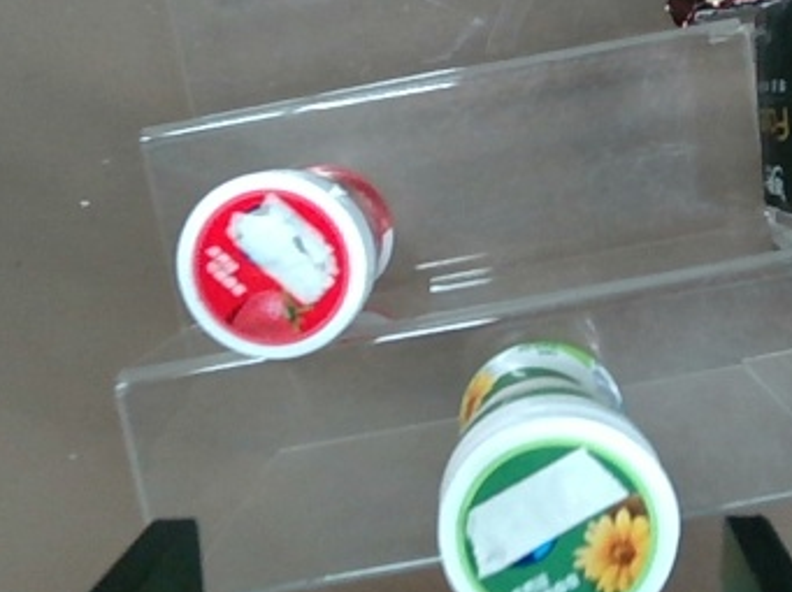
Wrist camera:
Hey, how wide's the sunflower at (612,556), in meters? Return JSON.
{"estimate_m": 0.015}

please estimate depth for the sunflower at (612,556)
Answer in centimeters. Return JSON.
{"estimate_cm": 20.1}

